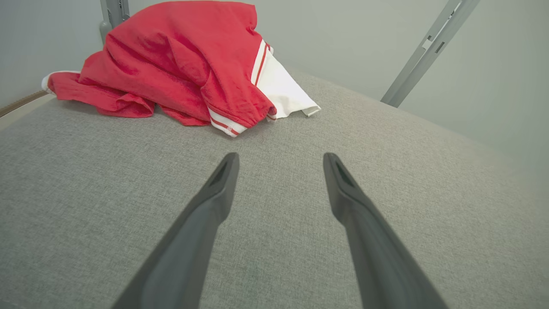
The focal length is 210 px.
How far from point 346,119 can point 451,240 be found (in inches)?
8.00

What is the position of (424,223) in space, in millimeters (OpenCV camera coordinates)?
(169, 85, 229)

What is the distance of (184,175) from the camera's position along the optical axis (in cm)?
19.5

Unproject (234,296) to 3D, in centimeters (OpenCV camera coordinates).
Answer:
(-2.9, 11.0, 15.0)

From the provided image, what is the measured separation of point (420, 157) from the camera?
0.317 meters

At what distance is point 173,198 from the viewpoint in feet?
0.588

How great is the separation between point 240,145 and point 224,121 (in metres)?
0.032

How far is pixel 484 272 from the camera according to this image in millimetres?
208

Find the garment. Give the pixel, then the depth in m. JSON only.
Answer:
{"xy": [179, 64], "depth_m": 0.223}

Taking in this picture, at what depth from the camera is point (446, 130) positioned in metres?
0.455

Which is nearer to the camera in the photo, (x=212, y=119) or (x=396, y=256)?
(x=396, y=256)

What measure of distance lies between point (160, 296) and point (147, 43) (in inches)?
10.01

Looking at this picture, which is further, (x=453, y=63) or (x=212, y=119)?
(x=453, y=63)

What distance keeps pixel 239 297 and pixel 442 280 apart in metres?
0.194

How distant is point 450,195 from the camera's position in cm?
27.3

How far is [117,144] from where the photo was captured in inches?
7.84

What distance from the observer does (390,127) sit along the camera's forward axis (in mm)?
360

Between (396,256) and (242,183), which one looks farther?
(242,183)
